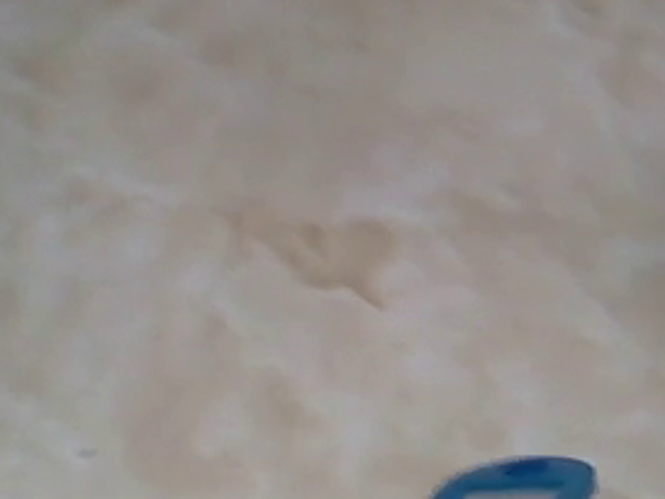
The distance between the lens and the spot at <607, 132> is 26.8 cm.
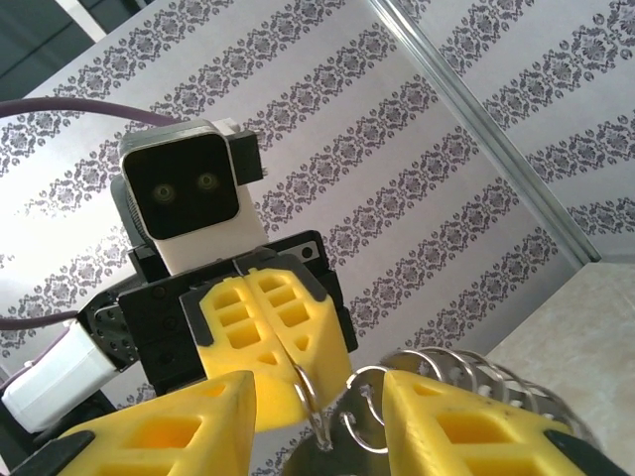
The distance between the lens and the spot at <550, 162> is 72.4 cm.
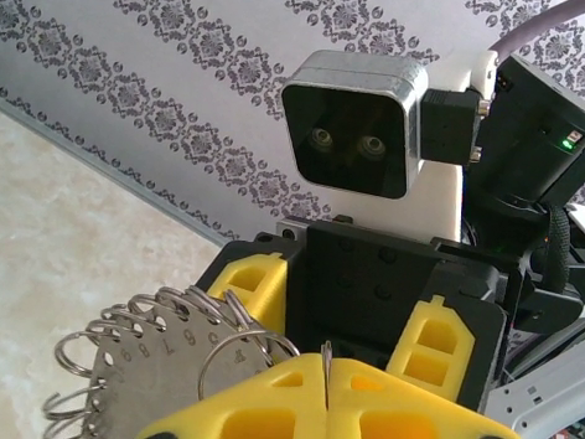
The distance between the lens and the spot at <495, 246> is 25.3 cm.
